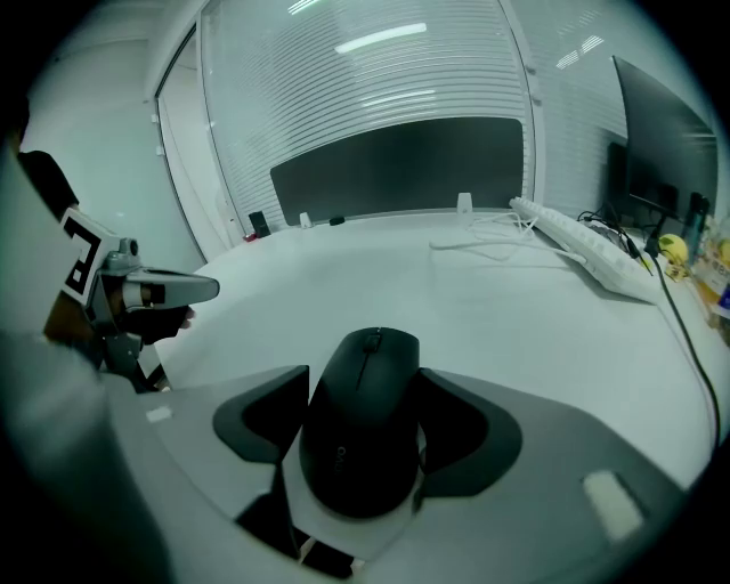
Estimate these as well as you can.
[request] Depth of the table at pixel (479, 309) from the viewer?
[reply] Around 14.0 cm.
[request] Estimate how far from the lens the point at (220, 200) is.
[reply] Around 150.2 cm.
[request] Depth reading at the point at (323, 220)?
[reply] Around 58.7 cm.
